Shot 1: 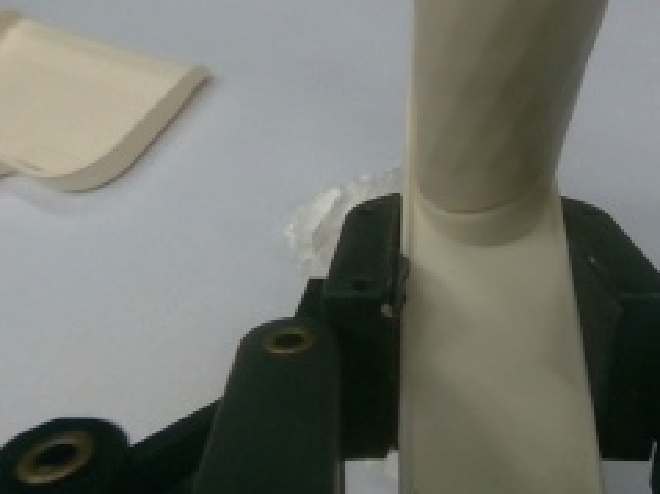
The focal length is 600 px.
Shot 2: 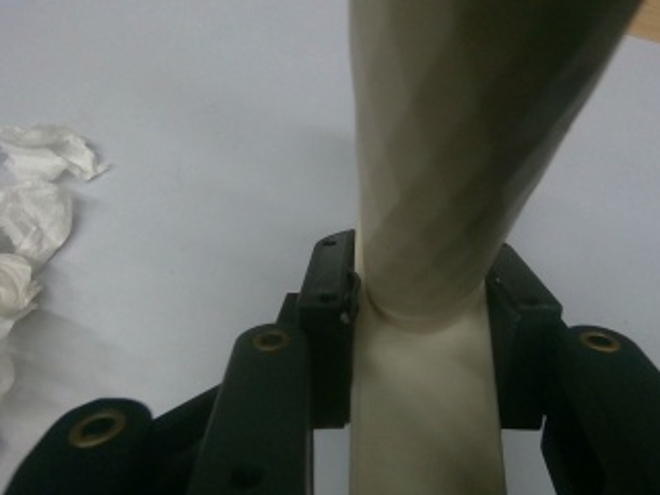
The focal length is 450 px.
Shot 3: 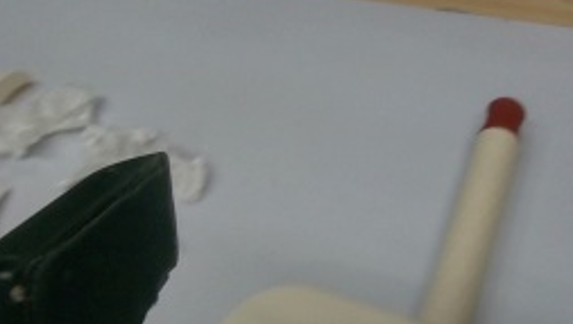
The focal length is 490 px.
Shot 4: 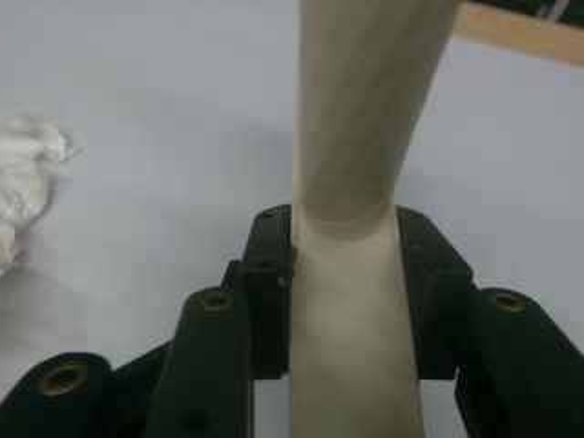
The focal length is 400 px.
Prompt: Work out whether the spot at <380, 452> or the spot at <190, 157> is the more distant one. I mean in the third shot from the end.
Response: Looks like the spot at <190, 157>.

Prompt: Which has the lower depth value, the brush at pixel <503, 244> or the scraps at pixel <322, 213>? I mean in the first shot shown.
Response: The brush.

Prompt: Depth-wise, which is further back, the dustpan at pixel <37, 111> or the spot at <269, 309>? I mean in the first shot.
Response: Probably the dustpan at pixel <37, 111>.

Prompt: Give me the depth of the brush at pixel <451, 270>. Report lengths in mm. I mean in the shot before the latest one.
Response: I'd estimate 213 mm.

